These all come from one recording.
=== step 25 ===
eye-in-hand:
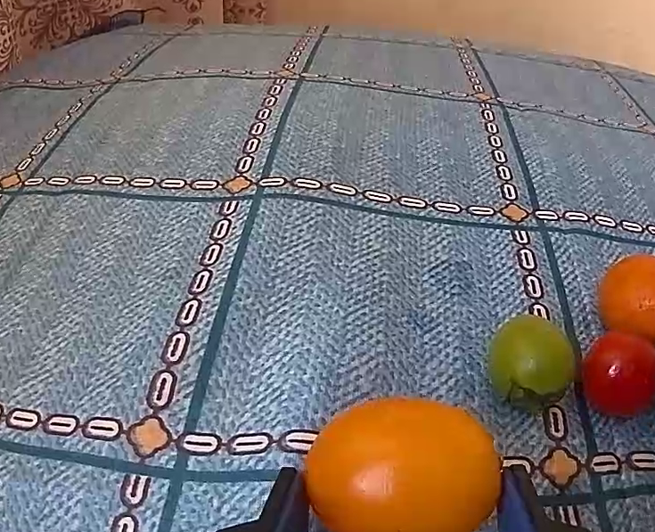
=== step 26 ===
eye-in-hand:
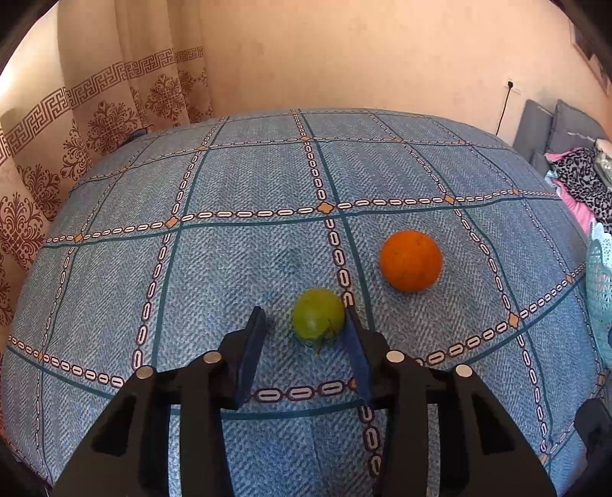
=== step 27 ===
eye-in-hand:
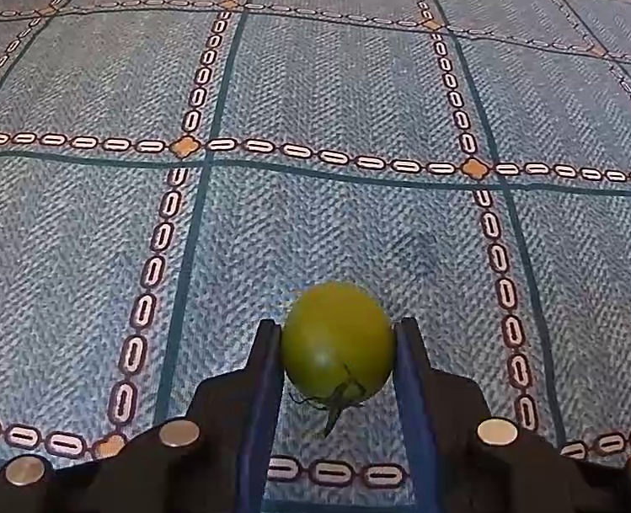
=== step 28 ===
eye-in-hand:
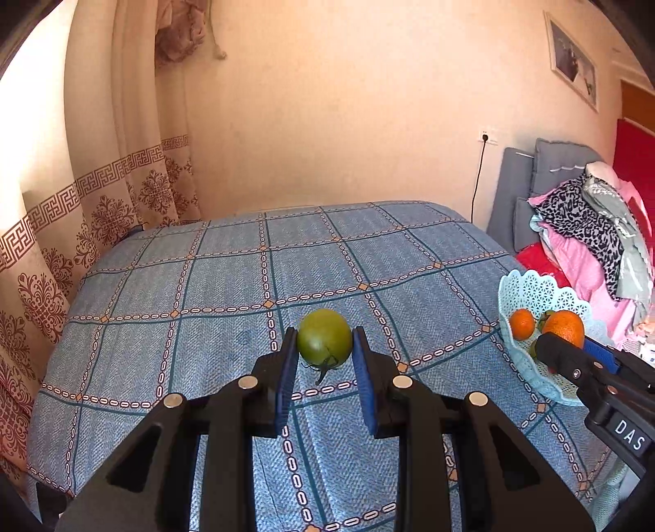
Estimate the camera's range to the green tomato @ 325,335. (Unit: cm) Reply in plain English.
It's roughly 10.9 cm from the lens.
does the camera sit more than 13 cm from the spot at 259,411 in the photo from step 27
No.
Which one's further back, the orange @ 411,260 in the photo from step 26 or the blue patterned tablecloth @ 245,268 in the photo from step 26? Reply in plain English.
It would be the blue patterned tablecloth.
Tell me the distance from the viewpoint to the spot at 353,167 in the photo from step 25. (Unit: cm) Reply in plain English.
The spot at 353,167 in the photo from step 25 sits about 26.2 cm away.
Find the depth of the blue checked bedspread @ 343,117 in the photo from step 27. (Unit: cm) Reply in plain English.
23.5 cm, roughly.
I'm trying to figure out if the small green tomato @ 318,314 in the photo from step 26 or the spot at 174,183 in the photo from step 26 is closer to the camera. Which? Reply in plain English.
The closer one is the small green tomato @ 318,314 in the photo from step 26.
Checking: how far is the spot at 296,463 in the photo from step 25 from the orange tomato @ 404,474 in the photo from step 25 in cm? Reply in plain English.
Close to 4.8 cm.
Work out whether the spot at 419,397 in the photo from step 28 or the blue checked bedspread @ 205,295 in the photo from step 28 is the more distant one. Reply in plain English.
the blue checked bedspread @ 205,295 in the photo from step 28
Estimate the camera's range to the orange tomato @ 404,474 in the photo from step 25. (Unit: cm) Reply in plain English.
The depth is 10.2 cm.
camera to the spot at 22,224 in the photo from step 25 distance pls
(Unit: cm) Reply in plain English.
Somewhere near 22.9 cm.
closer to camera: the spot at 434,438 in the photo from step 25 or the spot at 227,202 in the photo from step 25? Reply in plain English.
Pretty sure it's the spot at 434,438 in the photo from step 25.
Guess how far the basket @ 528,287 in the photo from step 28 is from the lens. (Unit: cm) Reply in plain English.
26.9 cm from the camera.
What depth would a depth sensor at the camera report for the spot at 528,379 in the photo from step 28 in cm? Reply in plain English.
That's 17.8 cm.
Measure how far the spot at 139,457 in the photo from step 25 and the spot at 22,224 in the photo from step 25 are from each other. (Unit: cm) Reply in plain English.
My estimate is 14.3 cm.
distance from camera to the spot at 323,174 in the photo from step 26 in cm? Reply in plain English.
It's about 21.1 cm away.
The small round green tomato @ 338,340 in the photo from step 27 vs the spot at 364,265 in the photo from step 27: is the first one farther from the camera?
No.
